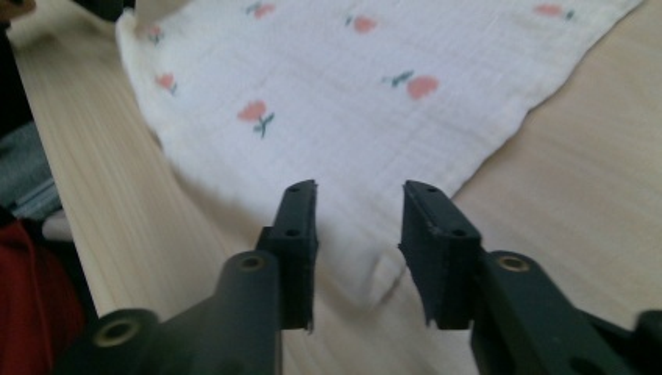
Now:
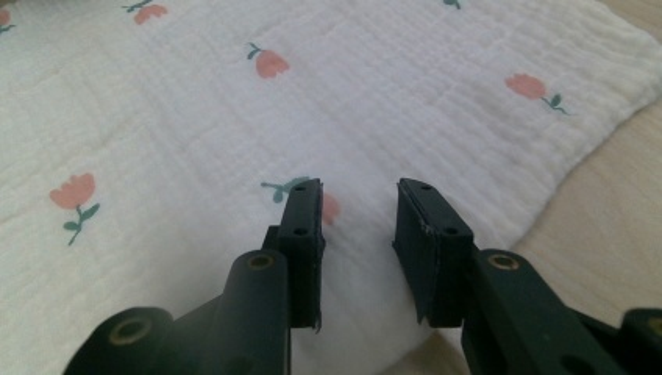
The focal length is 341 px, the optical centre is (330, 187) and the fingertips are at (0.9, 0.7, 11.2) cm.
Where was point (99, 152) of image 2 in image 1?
[260, 90]
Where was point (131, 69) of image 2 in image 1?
[265, 40]
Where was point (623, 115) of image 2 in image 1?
[619, 15]
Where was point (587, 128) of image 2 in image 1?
[595, 25]
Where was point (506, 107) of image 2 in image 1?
[535, 23]
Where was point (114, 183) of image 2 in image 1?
[278, 103]
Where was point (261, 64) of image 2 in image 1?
[357, 25]
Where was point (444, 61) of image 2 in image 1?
[487, 4]
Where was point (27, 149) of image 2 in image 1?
[209, 93]
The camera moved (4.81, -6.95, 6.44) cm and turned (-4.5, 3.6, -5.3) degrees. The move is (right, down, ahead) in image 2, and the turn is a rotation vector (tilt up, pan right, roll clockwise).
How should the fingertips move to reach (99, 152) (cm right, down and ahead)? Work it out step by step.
Same point in image 1: (260, 90)
Lens distortion: small
Corrected for the turn = (260, 90) rotated by (4.5, -3.6, 5.3) degrees = (246, 51)
Shift in x = 246 - 99 = 147 px
Pixels from centre = 246 - 330 = -84 px
Depth = (focal length · move right - pixels from centre · move ahead) / shift = (341 · 4.81 - (-84) · 6.44) / 147 = (1640.21 - (-540.96)) / 147 = 2181.17 / 147 = 14.8 cm
Right of the camera ≈ -10.2 cm
Down from the camera ≈ -1.5 cm
Offset = (right, down, depth) - fingertips = (-10.2, -1.5, 14.8) - (0.9, 0.7, 11.2) = (-11.1, -2.2, 3.6) cm
Would the fingertips close on that exact spot? no
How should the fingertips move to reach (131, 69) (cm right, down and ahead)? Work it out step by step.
Same point in image 1: (265, 40)
Lens distortion: small
Corrected for the turn = (265, 40) rotated by (4.5, -3.6, 5.3) degrees = (255, -2)
Shift in x = 255 - 131 = 124 px
Pixels from centre = 255 - 330 = -75 px
Depth = (focal length · move right - pixels from centre · move ahead) / shift = (341 · 4.81 - (-75) · 6.44) / 124 = (1640.21 - (-483)) / 124 = 2123.21 / 124 = 17.1 cm
Right of the camera = (x - centre x) · depth / focal length = (131 - 330) · 17.1 / 341 = -10.0 cm
Down from the camera = (y - centre y) · depth / focal length = (69 - 187) · 17.1 / 341 = -5.9 cm
Offset = (right, down, depth) - fingertips = (-10.0, -5.9, 17.1) - (0.9, 0.7, 11.2) = (-10.9, -6.6, 5.9) cm
Would the fingertips close on that exact spot? no
